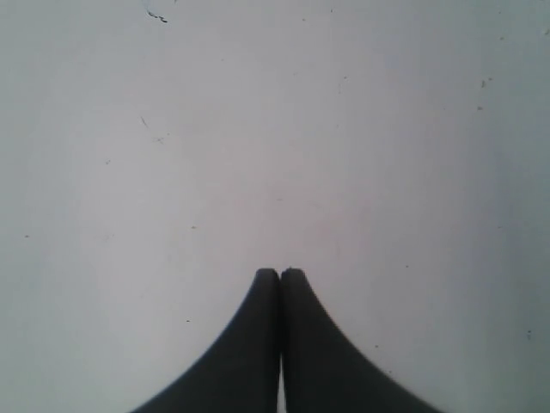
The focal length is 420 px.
The z-distance from the camera to the spot at pixel (299, 176) is 28 centimeters.
The estimated depth of the spot at pixel (83, 13) from the camera is 29 centimeters.
The image puts the spot at pixel (506, 139) at a depth of 29 centimeters.
The spot at pixel (253, 233) and the spot at pixel (172, 142) are 8 centimeters apart.
In camera coordinates, the spot at pixel (274, 241) has a depth of 28 centimeters.
